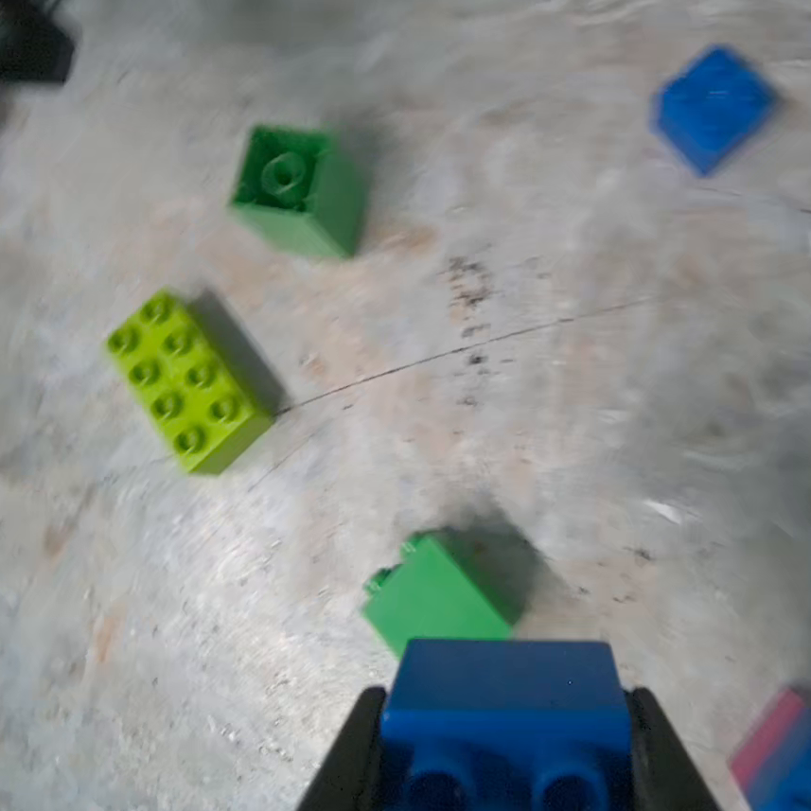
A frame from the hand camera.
Which way in the image should the blue lego brick @ (503, 724) be dragged so it ends up nearer the lime brick @ (206, 416), left or right?
1) right 2) left
2

Were both items moved onto the same ray from the camera without changing their distances, which would be the occluded one, the lime brick @ (206, 416) or the blue lego brick @ (503, 724)?
1) the blue lego brick 2) the lime brick
2

If the lime brick @ (206, 416) and the blue lego brick @ (503, 724) swapped places, would the lime brick @ (206, 416) end up farther from the camera than it is now?
1) no 2) yes
1

Always grabbing the leftmost remaining item in view, which of the blue lego brick @ (503, 724) or the lime brick @ (206, 416) gets picked second?
1) the lime brick 2) the blue lego brick
2

